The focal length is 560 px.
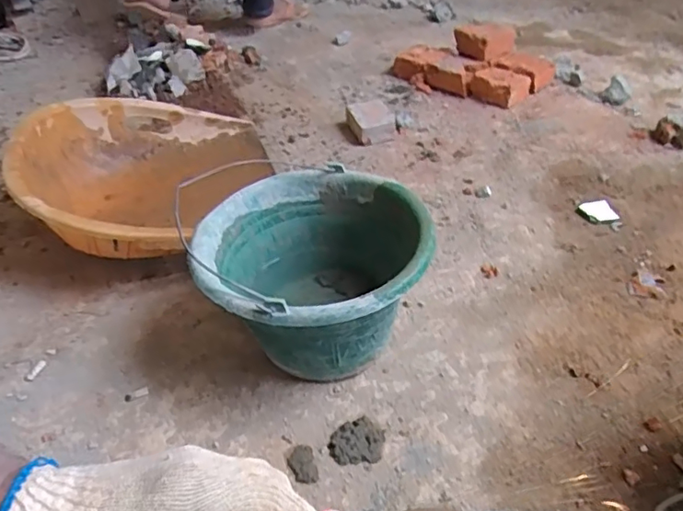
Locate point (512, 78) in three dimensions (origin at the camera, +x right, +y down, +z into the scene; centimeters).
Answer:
(33.7, -35.0, 110.5)

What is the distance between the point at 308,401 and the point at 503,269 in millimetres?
340

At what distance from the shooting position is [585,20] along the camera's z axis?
4.559ft

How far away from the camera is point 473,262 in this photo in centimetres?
81.1

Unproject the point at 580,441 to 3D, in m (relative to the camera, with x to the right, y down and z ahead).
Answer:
(0.255, 0.199, 0.597)

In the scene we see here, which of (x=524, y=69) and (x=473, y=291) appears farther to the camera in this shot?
(x=524, y=69)

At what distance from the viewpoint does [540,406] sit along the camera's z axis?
24.79 inches

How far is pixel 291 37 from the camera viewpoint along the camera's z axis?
1408 millimetres

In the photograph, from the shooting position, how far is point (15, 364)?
2.284 feet

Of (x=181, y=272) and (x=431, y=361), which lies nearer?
(x=431, y=361)

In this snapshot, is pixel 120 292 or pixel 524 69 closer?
pixel 120 292

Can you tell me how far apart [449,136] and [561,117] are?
0.235 m

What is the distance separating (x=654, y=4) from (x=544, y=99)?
594 mm

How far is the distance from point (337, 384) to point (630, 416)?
1.058 feet

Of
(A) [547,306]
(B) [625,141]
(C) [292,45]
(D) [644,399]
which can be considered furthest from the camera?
(C) [292,45]

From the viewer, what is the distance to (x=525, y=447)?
59.6 centimetres

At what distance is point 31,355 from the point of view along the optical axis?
2.322ft

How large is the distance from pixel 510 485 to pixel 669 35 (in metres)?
1.203

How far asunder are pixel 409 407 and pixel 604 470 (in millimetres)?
207

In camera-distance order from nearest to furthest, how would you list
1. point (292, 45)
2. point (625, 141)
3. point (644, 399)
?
1. point (644, 399)
2. point (625, 141)
3. point (292, 45)

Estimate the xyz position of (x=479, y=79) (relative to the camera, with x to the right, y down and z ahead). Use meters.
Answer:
(0.278, -0.356, 1.130)

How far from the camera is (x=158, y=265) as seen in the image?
81.4 cm

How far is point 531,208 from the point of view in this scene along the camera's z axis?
0.889m
